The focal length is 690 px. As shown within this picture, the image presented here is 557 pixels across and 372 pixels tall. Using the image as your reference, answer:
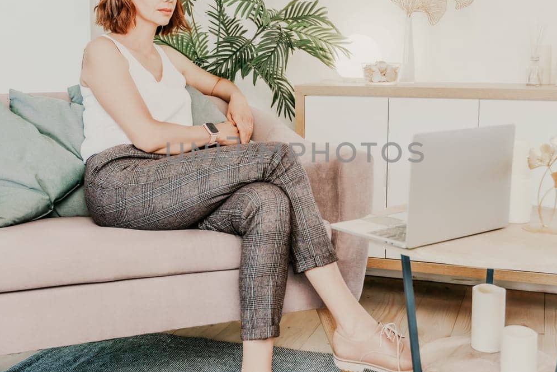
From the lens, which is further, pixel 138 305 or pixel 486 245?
pixel 138 305

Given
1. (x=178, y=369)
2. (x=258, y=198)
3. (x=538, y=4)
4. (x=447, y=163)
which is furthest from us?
(x=538, y=4)

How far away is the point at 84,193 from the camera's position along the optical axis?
1891 millimetres

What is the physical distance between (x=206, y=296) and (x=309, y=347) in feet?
1.79

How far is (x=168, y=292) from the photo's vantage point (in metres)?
1.70

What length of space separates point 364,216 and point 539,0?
4.59ft

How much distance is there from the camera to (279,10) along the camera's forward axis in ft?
9.83

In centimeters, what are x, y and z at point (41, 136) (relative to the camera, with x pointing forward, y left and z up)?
(192, 65, 14)

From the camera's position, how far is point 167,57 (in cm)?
212

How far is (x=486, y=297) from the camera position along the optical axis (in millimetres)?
1579

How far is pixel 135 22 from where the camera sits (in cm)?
198

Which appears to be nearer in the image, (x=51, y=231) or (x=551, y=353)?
(x=51, y=231)

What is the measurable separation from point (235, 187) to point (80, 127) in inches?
23.8

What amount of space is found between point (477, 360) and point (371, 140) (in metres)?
1.15

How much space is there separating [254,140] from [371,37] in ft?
3.05

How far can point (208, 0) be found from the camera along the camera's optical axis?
10.2 feet

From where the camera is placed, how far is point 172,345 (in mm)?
2177

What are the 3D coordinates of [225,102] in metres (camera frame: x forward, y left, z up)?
(2.29, 0.18, 0.28)

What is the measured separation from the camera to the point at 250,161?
1.68 m

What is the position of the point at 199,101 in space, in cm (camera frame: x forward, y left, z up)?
(215, 24, 26)

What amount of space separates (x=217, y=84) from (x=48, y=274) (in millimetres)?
903

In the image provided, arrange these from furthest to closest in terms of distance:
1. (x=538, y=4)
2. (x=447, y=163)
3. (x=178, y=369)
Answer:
(x=538, y=4)
(x=178, y=369)
(x=447, y=163)

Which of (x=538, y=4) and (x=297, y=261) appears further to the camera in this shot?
(x=538, y=4)
